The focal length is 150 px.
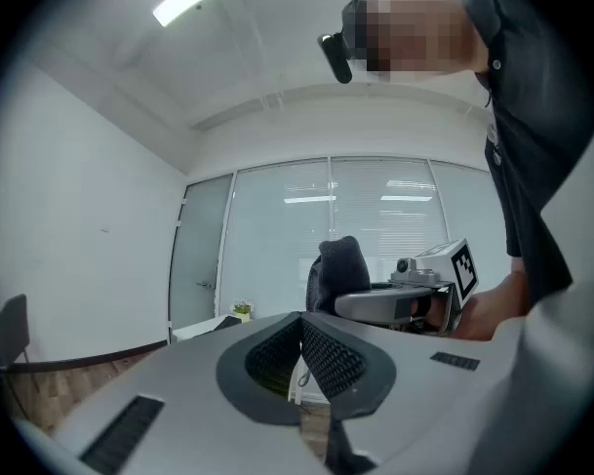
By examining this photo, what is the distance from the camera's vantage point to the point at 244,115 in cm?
187.7

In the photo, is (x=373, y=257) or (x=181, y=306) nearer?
(x=373, y=257)

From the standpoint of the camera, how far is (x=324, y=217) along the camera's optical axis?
1232 millimetres

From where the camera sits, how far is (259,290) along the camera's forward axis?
124.4 cm

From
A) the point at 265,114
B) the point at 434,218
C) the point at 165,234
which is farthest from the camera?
the point at 265,114

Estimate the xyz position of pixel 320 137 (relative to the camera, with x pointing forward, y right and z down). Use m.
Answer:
(1.425, 0.253, -1.104)

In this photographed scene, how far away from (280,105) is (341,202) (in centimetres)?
165.6

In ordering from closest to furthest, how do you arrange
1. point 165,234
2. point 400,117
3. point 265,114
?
point 400,117 → point 165,234 → point 265,114

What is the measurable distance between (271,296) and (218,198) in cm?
125.7

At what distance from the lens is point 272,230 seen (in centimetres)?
133.2

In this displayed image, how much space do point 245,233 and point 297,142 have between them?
1.139m

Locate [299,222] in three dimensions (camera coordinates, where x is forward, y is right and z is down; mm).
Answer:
(1281, 25, -129)

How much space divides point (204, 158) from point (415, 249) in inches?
109.89

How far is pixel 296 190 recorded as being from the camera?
136.1 cm

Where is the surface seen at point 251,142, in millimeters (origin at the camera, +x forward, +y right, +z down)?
(1656, -587, -1211)

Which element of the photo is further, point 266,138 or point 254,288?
point 266,138

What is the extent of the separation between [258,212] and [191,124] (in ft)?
6.724

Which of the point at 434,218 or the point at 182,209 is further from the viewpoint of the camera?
the point at 182,209

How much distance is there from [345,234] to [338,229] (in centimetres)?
6.8

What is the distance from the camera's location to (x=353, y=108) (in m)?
1.414

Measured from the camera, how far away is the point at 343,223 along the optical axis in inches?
46.06

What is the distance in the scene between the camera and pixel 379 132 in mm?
1264

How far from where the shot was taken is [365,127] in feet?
4.335
